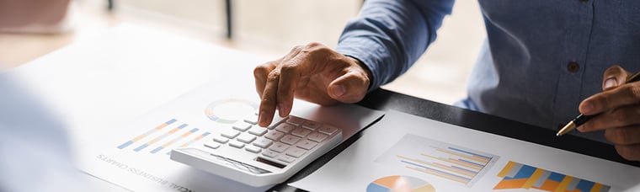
object length the white calculator: 0.18 meters
length of the calculator keypad: 0.15 meters
